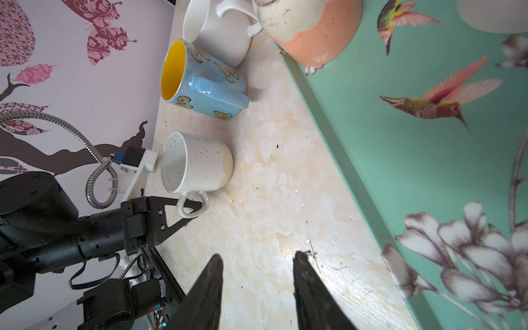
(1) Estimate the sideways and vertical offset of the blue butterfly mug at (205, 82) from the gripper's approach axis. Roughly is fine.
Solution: 6 cm to the left, then 6 cm up
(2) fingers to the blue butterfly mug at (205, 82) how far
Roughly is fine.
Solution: approximately 21 cm
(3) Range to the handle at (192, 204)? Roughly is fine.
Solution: approximately 31 cm
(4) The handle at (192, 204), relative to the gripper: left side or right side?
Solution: left
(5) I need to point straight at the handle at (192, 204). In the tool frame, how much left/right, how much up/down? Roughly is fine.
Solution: 10 cm to the left, then 12 cm down
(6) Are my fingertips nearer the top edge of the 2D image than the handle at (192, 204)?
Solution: no
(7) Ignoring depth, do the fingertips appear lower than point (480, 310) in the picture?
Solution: no
